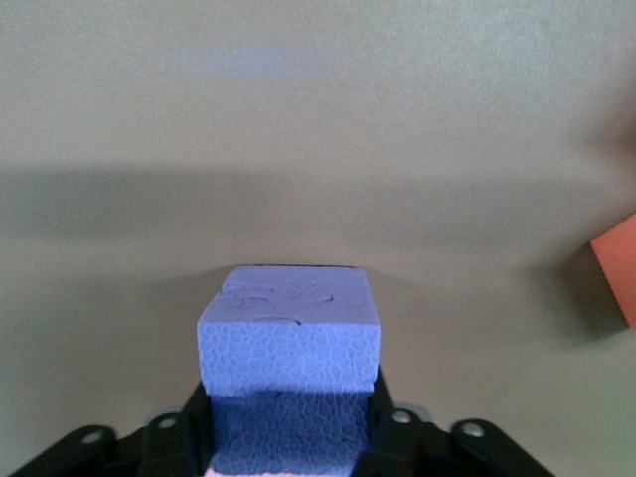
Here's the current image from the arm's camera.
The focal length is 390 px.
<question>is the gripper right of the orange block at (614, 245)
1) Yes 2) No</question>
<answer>2)</answer>
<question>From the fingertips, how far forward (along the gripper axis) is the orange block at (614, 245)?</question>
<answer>0.3 inches</answer>
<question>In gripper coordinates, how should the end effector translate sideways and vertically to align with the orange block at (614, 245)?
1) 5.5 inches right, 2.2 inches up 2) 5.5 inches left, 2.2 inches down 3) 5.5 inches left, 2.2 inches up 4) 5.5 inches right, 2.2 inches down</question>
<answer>1)</answer>
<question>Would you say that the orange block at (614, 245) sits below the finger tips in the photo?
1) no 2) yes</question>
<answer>1)</answer>
